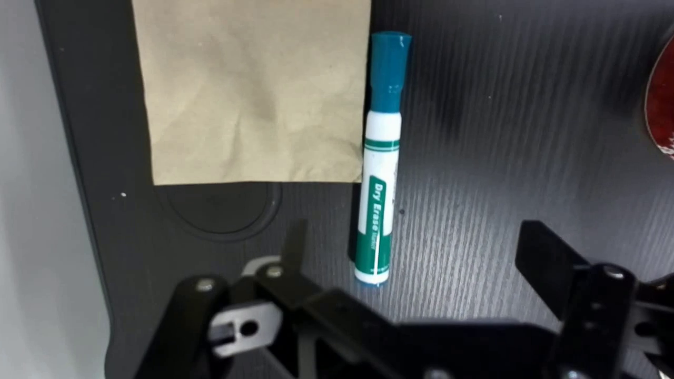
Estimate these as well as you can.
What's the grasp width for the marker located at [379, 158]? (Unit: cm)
1.8 cm.
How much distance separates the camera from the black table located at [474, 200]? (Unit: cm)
22.0 cm.
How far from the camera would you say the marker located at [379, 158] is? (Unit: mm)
189 mm.
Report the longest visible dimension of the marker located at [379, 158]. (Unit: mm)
131 mm.
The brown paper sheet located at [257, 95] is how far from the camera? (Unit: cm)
19.3 cm.
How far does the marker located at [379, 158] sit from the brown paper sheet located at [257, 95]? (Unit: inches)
2.7 in.
